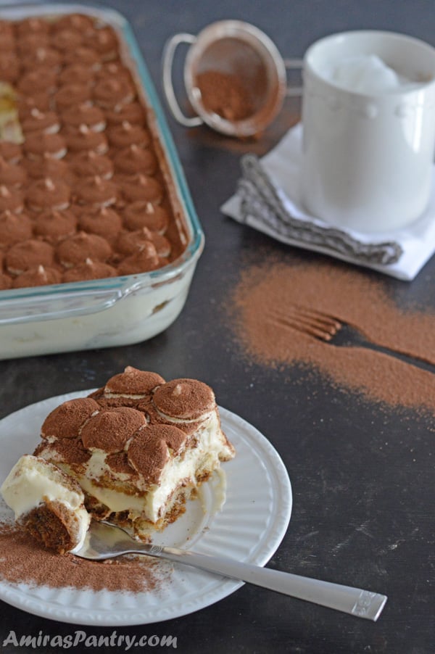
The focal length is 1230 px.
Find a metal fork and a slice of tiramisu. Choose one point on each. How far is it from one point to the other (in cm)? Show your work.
Metal fork: pixel (234, 570), depth ≈ 60.5 cm
Slice of tiramisu: pixel (138, 446), depth ≈ 63.4 cm
Gap across the image ≈ 7.6 cm
Depth gap = 63.4 - 60.5 = 2.9 cm
Total distance = √(gap across the image² + depth gap²) = √(7.6² + 2.9²) = 8.1 cm
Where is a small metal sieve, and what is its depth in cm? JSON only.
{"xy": [238, 74], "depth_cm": 92.9}
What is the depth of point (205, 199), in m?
0.878
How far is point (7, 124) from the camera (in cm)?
94.8
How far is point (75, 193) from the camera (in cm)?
80.1
